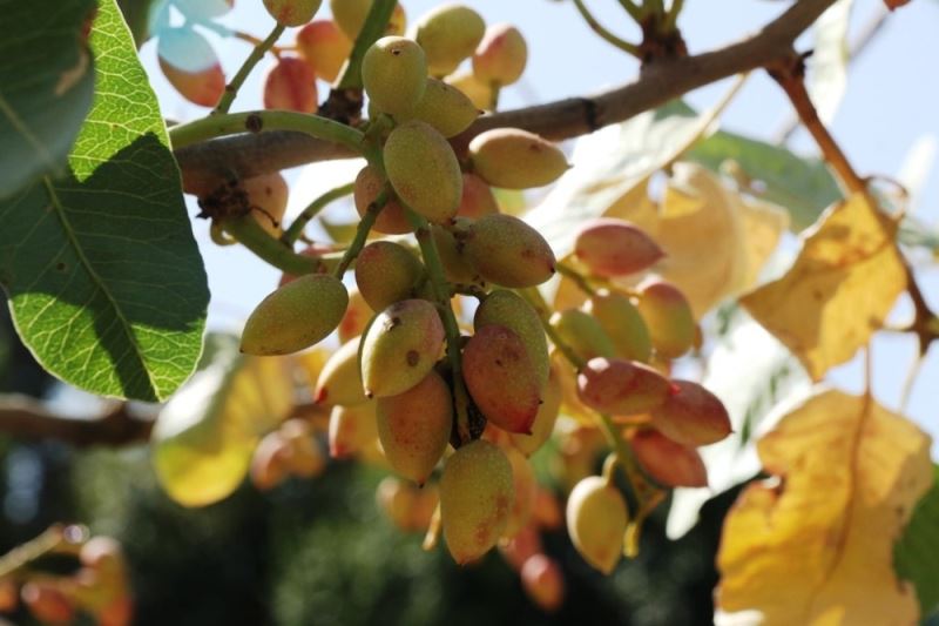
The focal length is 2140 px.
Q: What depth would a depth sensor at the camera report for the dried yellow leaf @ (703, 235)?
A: 56.5 centimetres.
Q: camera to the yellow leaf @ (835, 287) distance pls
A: 51.6 centimetres.
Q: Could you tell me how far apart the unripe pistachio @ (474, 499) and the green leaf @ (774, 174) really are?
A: 29.5 centimetres.
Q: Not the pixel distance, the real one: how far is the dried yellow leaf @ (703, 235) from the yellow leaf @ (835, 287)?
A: 5.7 centimetres.
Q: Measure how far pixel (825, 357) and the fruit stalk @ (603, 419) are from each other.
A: 9.5 centimetres.
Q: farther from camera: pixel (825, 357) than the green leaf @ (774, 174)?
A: No.
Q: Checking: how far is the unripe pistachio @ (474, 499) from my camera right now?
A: 34.8 centimetres.
